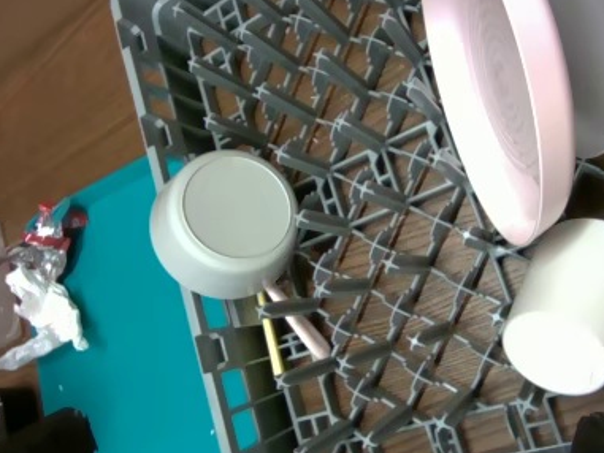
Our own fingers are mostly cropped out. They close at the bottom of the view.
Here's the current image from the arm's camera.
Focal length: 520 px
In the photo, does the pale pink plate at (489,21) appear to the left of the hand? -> no
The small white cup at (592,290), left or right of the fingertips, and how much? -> 5.4 in to the right.
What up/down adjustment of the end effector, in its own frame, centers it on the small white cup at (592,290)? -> Shift 2.4 in down.
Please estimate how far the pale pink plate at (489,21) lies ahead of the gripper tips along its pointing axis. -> I'd say 10.2 in.
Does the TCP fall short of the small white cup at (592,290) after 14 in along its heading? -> no
